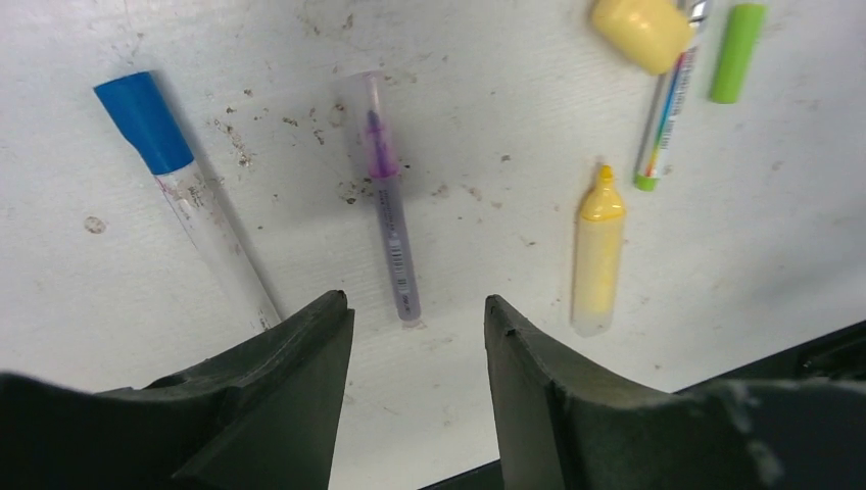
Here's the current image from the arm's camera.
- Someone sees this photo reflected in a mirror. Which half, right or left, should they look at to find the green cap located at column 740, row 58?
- left
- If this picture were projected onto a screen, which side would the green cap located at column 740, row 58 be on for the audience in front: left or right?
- right
